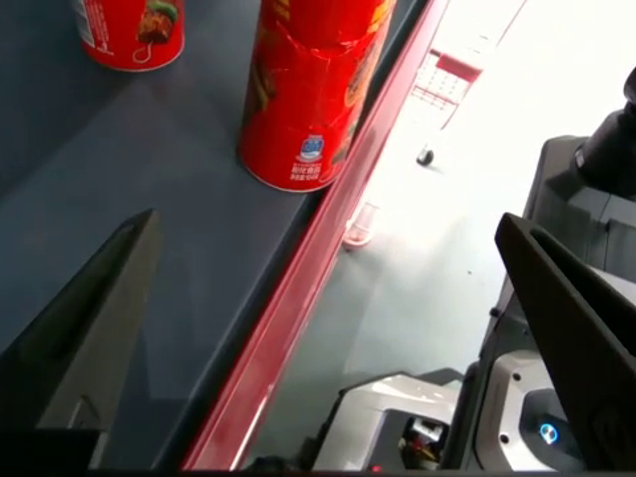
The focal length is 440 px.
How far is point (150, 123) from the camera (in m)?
0.267
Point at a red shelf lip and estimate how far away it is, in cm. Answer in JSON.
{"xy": [217, 449], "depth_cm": 18.5}
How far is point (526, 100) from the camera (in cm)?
185.1
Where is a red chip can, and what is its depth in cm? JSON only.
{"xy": [318, 35], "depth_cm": 18.1}
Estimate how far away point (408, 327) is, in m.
1.267
